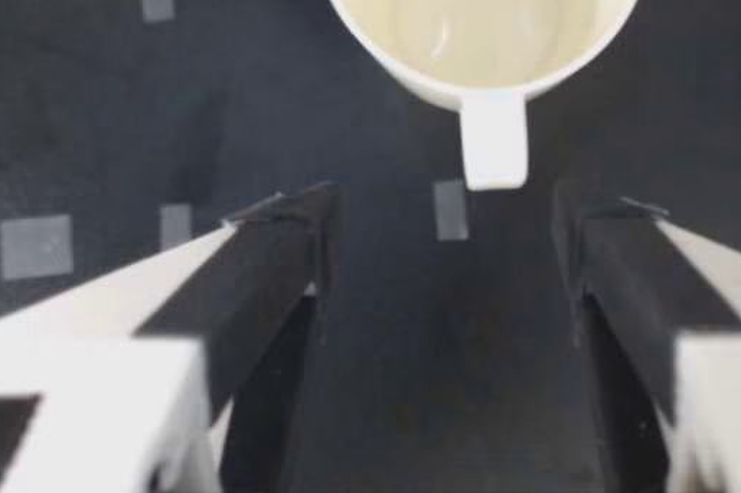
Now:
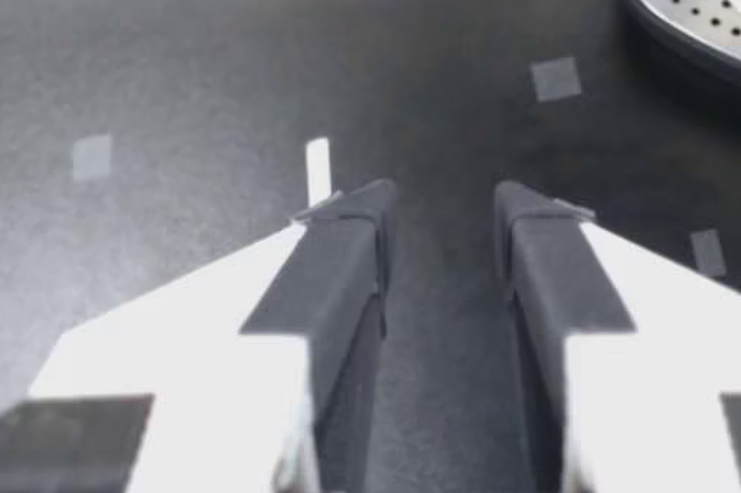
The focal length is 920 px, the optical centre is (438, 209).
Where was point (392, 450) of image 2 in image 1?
out of view
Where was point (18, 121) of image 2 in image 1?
out of view
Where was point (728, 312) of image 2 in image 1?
on the gripper
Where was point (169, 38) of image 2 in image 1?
out of view
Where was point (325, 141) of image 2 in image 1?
out of view
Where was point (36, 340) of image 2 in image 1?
out of view
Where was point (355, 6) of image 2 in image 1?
out of view
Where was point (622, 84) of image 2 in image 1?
out of view
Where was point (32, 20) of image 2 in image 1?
out of view
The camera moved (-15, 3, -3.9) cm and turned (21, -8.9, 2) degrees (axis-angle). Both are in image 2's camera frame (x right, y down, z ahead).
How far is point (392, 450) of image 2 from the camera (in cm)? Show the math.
In image 1: out of view, so can't triangulate
Depth by eye ≈ 34.2 cm
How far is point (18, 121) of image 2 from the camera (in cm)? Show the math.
In image 1: out of view, so can't triangulate
Depth by eye ≈ 43.1 cm
